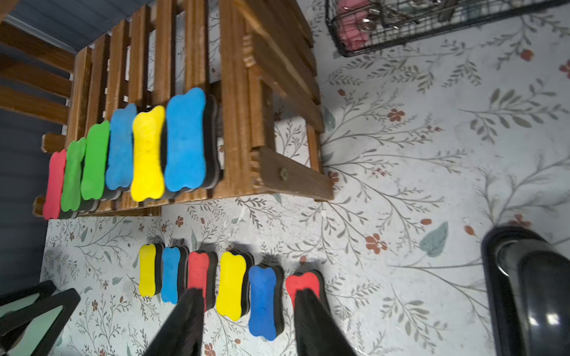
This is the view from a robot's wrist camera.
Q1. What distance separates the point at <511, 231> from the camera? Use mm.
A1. Approx. 238 millimetres

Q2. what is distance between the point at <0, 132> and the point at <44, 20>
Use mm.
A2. Approx. 281 millimetres

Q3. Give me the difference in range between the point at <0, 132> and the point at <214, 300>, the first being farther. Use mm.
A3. Approx. 160 millimetres

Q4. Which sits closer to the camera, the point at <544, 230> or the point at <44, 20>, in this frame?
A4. The point at <544, 230>

